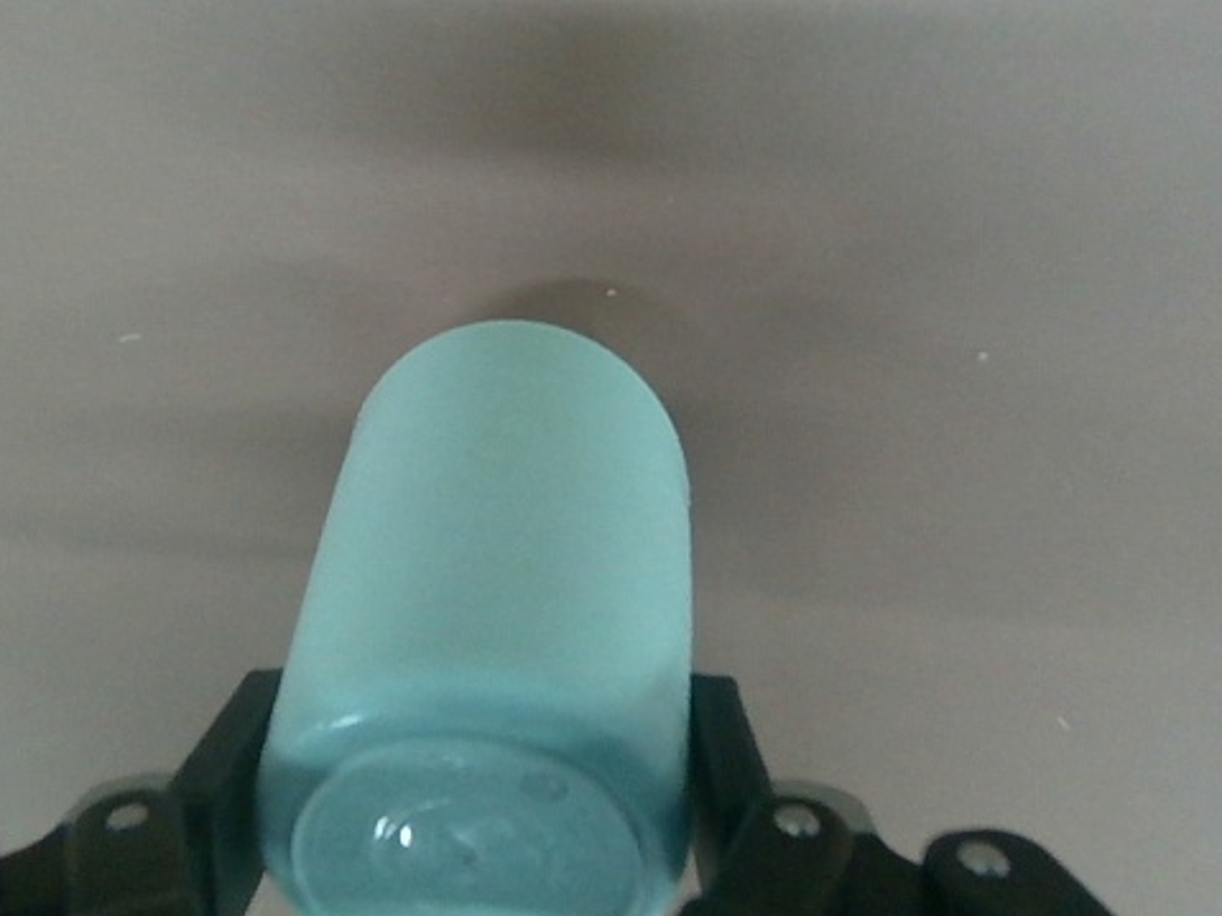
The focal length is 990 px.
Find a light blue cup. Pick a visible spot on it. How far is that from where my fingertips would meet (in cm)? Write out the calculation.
Where the fingertips would meet: at (497, 723), depth: about 16.4 cm
Light blue cup: at (473, 779), depth: about 11.5 cm
Forward = object depth - fingertip depth = 11.5 - 16.4 = -4.9 cm
Right of the fingertips: about 0.0 cm
Down from the fingertips: about -1.1 cm
Straight-line distance = sqrt(forward^2 + right^2 + down^2) = sqrt((-4.9)^2 + 0.0^2 + (-1.1)^2) = 5.0 cm
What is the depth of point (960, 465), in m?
0.244
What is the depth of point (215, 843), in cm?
11.9
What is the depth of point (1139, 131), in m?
0.210
